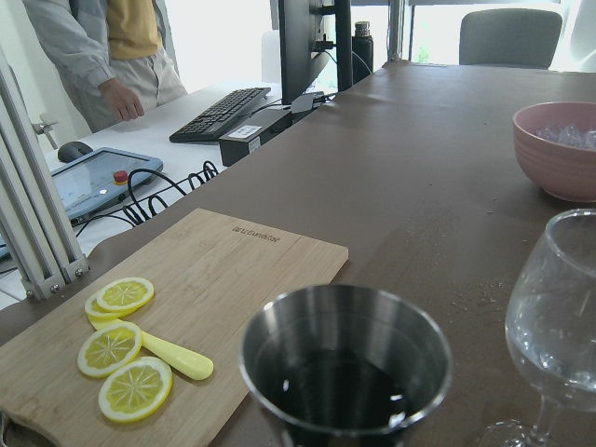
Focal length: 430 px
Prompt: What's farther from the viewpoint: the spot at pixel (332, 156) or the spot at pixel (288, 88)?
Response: the spot at pixel (288, 88)

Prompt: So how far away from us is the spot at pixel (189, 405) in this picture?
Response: 13.8in

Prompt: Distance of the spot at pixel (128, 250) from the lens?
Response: 22.1in

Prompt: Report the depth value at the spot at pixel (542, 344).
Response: 8.7in

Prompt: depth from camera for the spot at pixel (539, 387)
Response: 9.1in

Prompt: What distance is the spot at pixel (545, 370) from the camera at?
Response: 8.7in

